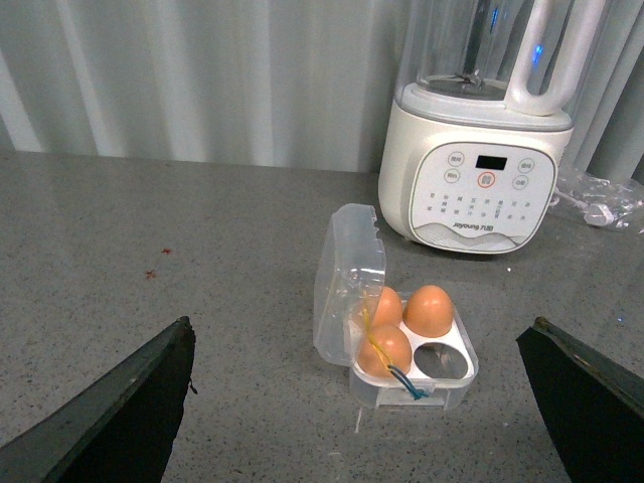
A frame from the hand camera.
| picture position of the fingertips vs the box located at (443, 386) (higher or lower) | higher |
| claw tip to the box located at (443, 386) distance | 9.2 in |
